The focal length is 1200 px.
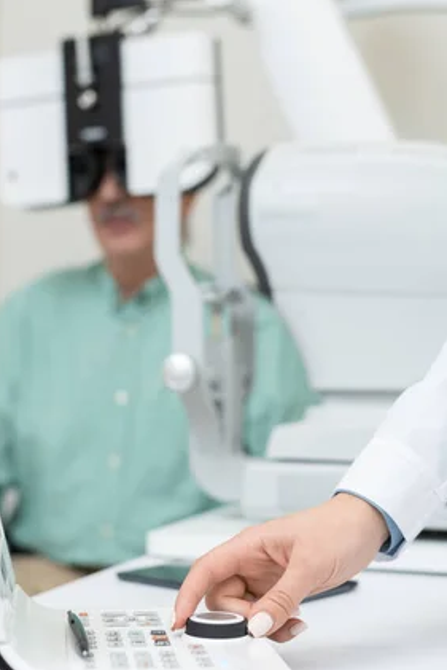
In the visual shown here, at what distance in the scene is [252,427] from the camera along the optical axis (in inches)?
86.7

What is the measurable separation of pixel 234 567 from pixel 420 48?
1660 mm

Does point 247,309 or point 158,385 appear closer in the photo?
point 247,309

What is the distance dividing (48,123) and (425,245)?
71 centimetres

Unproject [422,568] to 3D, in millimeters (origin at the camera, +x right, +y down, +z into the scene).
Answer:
(222, 261, 1351)

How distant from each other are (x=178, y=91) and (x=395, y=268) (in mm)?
511

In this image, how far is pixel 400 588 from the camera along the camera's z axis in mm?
1280

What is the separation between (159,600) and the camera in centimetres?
120

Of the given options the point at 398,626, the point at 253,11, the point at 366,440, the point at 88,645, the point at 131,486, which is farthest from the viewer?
the point at 131,486

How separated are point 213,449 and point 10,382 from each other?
33.5 inches

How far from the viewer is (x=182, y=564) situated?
4.65 ft

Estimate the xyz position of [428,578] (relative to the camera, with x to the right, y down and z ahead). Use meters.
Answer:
(0.23, 0.27, 1.34)

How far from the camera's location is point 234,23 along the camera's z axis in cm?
262

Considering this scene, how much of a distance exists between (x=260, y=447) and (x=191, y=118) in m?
0.67

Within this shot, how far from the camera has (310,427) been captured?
4.92 ft

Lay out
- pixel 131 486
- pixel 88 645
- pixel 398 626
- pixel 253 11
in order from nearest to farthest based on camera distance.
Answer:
pixel 88 645 < pixel 398 626 < pixel 253 11 < pixel 131 486

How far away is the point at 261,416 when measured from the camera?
2.20m

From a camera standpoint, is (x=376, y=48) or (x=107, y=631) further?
(x=376, y=48)

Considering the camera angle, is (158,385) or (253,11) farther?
(158,385)

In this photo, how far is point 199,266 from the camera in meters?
2.65

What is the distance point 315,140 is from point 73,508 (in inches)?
36.4

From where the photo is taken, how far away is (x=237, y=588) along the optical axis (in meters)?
1.02

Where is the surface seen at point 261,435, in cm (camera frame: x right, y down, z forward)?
(7, 18, 220)
